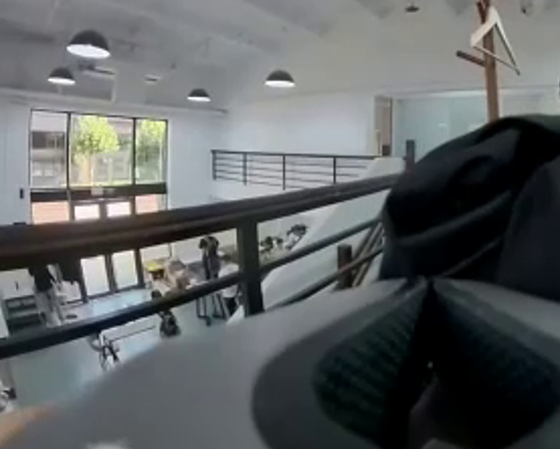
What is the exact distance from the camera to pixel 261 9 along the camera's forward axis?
14.381 feet

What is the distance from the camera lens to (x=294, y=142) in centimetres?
672.3

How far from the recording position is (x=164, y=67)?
670.8cm

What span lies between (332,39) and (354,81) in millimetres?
1049

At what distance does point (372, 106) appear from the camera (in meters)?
5.20

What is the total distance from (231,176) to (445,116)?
5541 mm

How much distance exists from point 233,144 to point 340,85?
136.81 inches

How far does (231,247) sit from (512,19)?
8.29 metres

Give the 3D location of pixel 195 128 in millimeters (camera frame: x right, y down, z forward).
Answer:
(-2236, -2286, 7985)

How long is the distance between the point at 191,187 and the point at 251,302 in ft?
25.14

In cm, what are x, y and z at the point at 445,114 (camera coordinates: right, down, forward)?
(299.5, -199.3, 485.4)

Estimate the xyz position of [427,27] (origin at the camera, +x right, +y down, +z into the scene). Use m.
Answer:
(2.278, -3.314, 4.007)

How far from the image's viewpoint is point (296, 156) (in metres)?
6.75

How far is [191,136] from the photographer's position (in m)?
8.01

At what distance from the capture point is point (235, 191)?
830.0 cm

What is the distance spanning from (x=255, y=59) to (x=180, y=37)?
1884 mm

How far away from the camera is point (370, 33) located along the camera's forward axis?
475.4cm

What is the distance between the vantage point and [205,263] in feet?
29.95
